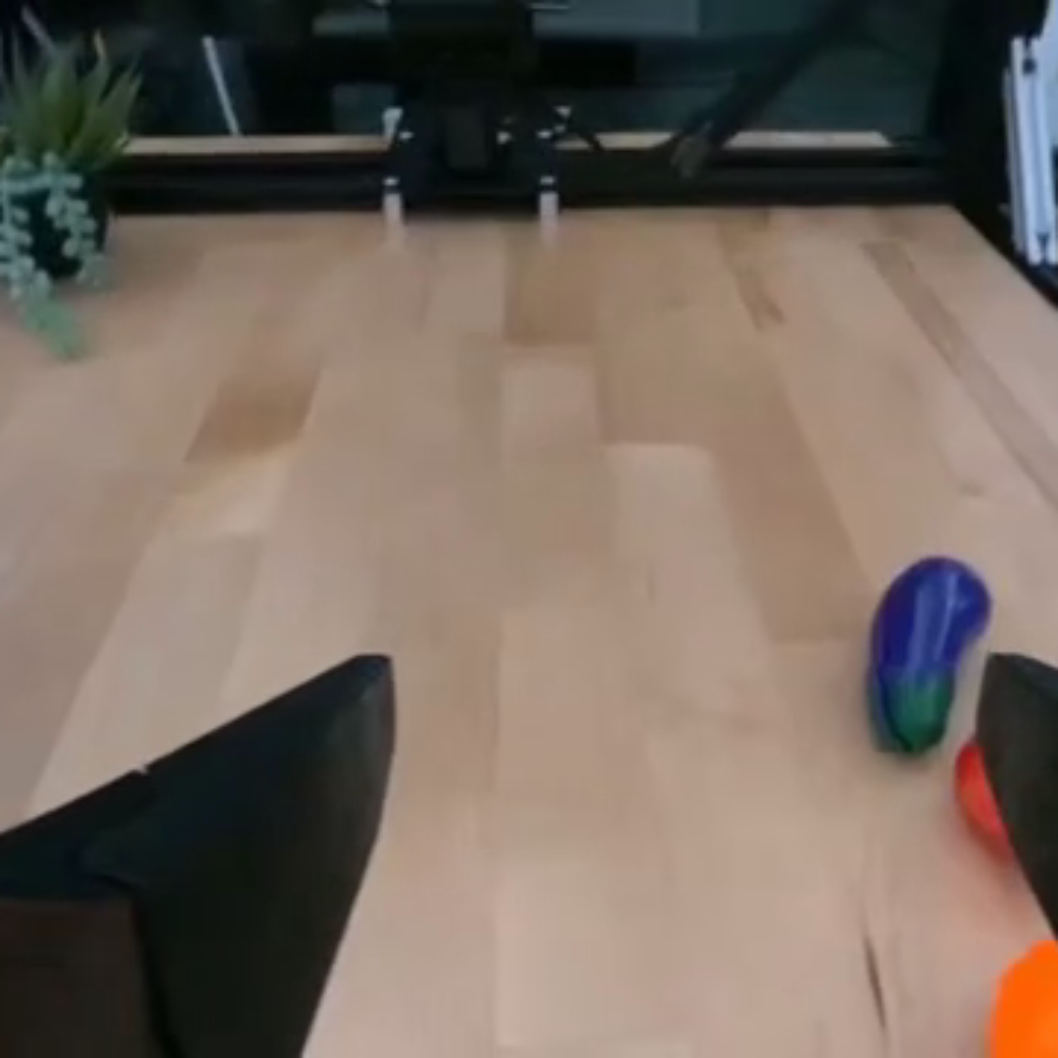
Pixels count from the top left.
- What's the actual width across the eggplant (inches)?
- 1.1 inches.
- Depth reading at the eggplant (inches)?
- 12.4 inches.
